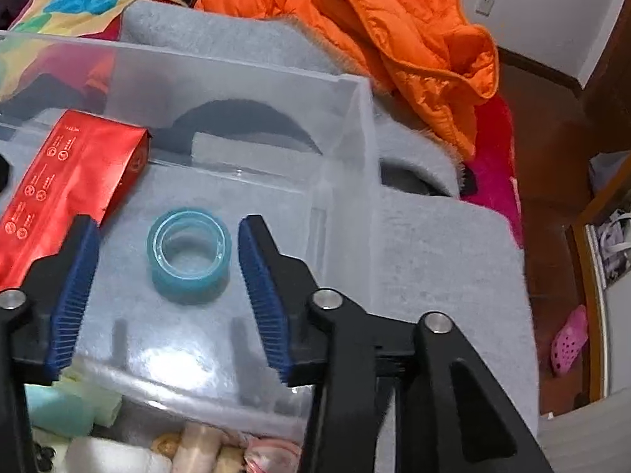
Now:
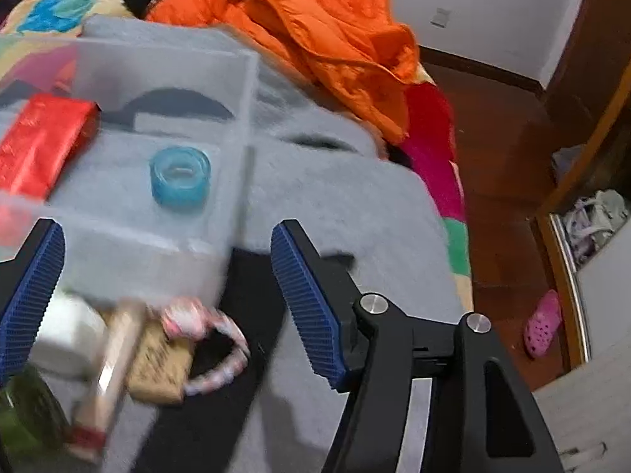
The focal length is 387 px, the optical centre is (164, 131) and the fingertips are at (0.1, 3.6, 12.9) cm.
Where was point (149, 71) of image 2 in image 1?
[209, 77]
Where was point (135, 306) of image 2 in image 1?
[207, 435]
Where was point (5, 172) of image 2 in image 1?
[28, 225]
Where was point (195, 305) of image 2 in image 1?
[289, 450]
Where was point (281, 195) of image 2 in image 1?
[380, 263]
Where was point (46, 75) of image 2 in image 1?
[78, 70]
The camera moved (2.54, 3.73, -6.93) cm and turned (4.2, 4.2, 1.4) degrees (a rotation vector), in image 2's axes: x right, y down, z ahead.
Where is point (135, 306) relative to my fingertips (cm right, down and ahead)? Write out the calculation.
Same point in image 1: (207, 435)
Lens distortion: too large to triangulate
Depth ≈ 17.4 cm
Right of the camera ≈ -1.4 cm
Down from the camera ≈ 8.5 cm
Offset = (right, down, depth) - fingertips = (-1.4, 8.5, 17.4) - (0.1, 3.6, 12.9) = (-1.5, 4.9, 4.5) cm
Would the fingertips close on that exact spot? no
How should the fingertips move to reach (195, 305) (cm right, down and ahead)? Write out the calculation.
Same point in image 1: (289, 450)
Lens distortion: too large to triangulate
Depth ≈ 15.3 cm
Right of the camera ≈ 1.3 cm
Down from the camera ≈ 7.4 cm
Offset = (right, down, depth) - fingertips = (1.3, 7.4, 15.3) - (0.1, 3.6, 12.9) = (1.2, 3.8, 2.4) cm
Would the fingertips close on that exact spot? no
